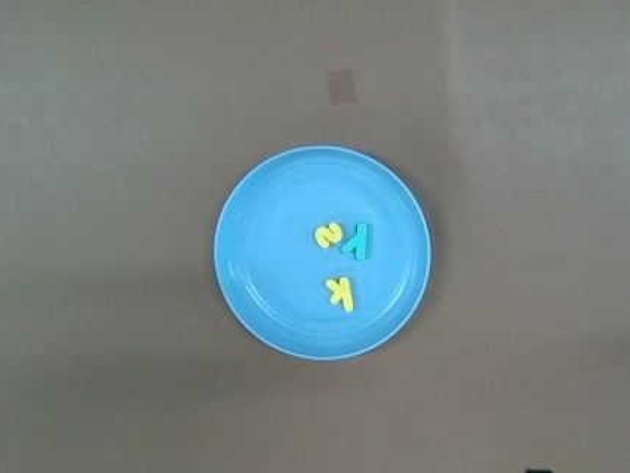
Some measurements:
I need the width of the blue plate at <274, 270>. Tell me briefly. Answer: The blue plate at <274, 270>: about 7.8 inches.
